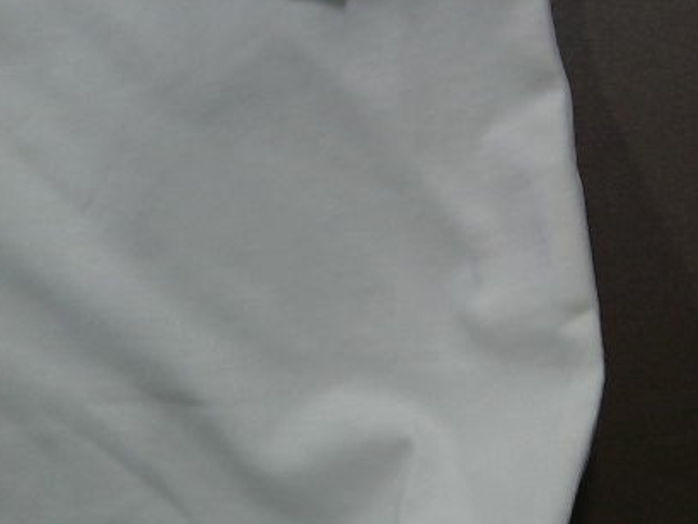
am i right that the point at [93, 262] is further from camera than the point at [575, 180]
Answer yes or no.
yes

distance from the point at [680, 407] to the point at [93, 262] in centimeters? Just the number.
16.6

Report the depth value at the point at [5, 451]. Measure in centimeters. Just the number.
23.9

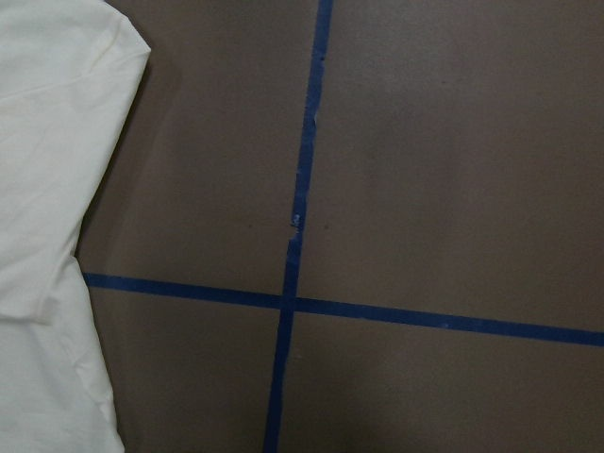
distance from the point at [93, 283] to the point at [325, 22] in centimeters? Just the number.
25.1

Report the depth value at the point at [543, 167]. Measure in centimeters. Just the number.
30.3

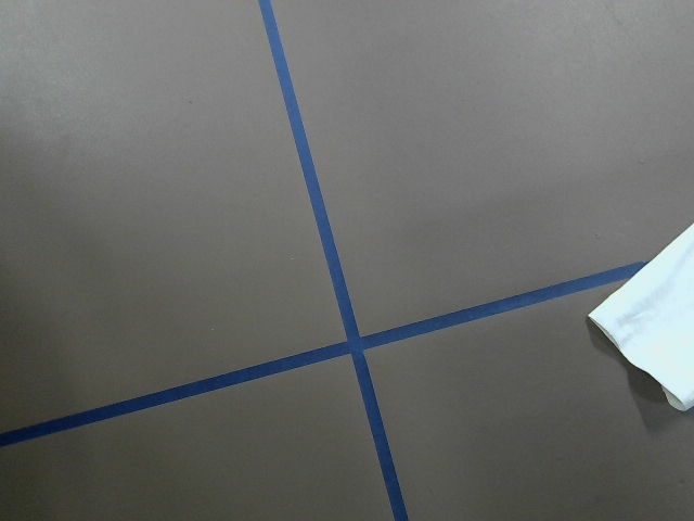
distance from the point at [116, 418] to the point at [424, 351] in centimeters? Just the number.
24.5

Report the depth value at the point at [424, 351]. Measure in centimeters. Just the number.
39.0

